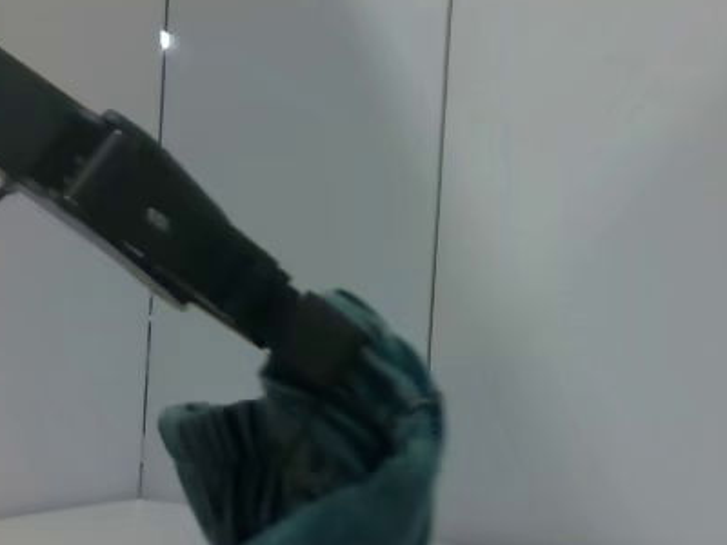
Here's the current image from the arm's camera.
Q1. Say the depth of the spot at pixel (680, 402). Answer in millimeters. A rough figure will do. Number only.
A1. 1047

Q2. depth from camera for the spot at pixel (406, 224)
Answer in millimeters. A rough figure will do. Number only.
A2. 1191

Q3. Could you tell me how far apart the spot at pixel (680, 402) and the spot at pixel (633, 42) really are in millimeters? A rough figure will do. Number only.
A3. 355

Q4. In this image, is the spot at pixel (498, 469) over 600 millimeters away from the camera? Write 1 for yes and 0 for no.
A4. 1

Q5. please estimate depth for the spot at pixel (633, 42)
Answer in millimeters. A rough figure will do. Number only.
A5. 1099

